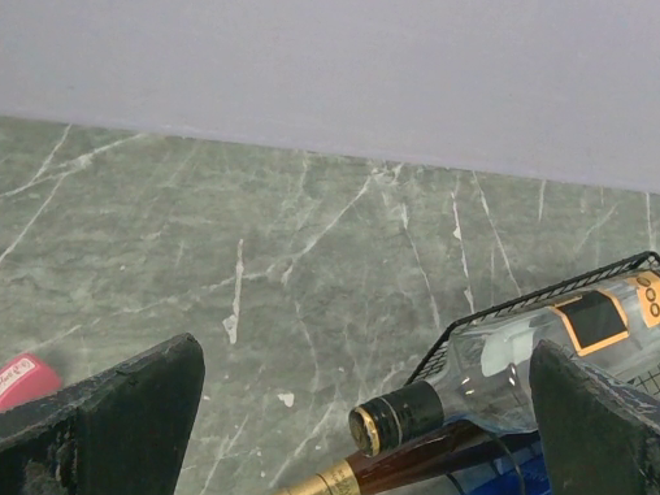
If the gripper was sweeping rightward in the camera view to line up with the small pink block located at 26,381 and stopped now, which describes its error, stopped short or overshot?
overshot
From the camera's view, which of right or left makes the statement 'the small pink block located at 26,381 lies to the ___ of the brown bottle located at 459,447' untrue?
right
